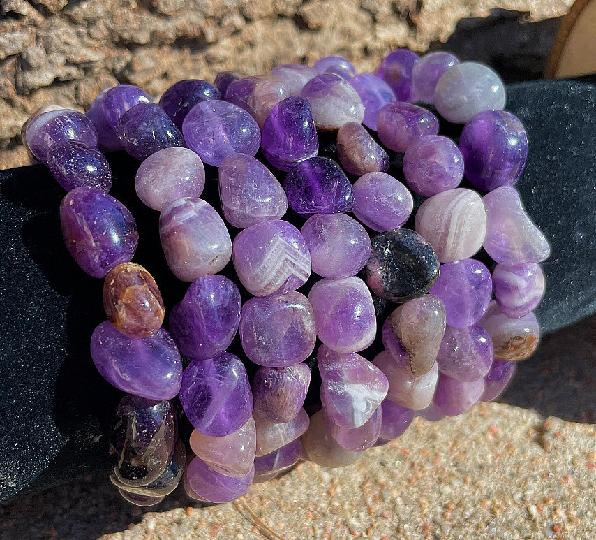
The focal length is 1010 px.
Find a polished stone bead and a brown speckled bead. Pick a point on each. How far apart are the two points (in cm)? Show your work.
Polished stone bead: at (97, 230), depth ≈ 15.1 cm
Brown speckled bead: at (132, 300), depth ≈ 15.0 cm
Offset in the image plane ≈ 1.2 cm
Depth offset = 15.1 - 15.0 = 0.1 cm
Total distance = sqrt(offset in the image plane^2 + depth offset^2) = sqrt(1.2^2 + 0.1^2) = 1.2 cm
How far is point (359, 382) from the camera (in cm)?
16.4
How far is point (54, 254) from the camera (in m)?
0.159
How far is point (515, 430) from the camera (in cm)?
19.9
